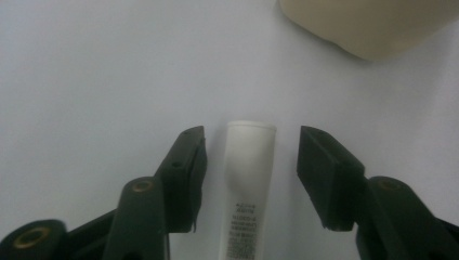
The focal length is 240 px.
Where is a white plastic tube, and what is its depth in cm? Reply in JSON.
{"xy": [249, 151], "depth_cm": 10.7}
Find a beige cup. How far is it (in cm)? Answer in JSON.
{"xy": [375, 27], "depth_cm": 10.7}
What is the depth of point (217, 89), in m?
0.135
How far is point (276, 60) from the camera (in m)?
0.139
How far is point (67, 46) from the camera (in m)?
0.137
